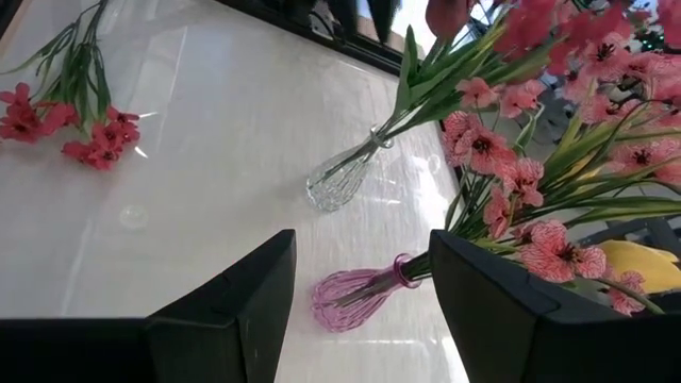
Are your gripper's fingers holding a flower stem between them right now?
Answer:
No, there is nothing held between my gripper's fingers.
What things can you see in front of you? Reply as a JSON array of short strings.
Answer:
["clear wire-like vase with flowers", "pink wire-like vase with flowers", "loose red flowers with green stems", "yellow object", "black gripper fingers"]
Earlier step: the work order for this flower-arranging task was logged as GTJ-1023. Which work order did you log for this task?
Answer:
GTJ-1023
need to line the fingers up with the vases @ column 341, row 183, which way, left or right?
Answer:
Left!
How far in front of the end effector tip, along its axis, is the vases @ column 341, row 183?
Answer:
36.6 centimetres in the pointing direction.
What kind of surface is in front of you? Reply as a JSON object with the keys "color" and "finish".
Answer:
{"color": "white", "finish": "shiny"}
